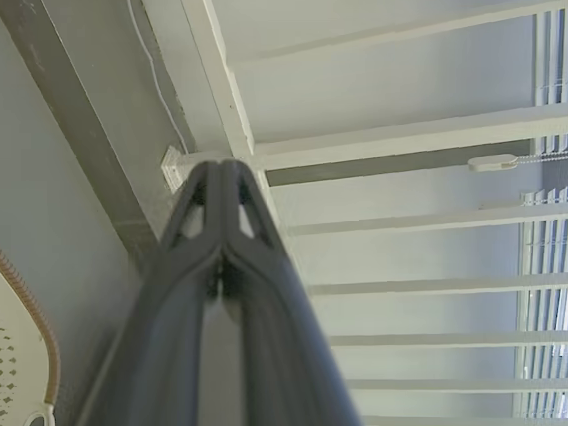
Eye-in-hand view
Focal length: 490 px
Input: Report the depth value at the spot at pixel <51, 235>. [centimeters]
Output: 69cm
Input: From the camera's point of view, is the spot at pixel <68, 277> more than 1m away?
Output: no
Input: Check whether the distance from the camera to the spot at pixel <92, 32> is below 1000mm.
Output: yes
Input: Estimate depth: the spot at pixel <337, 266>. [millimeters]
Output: 1228mm
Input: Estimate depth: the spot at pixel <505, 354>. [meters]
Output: 1.29m
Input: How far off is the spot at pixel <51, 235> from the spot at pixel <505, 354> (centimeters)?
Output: 109cm
